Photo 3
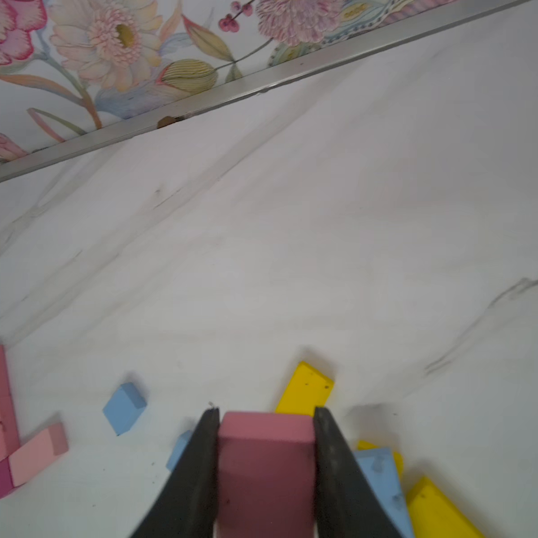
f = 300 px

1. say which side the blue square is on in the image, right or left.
left
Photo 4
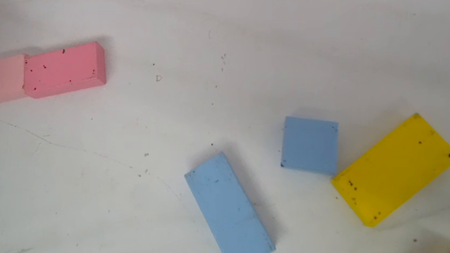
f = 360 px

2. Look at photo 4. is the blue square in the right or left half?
right
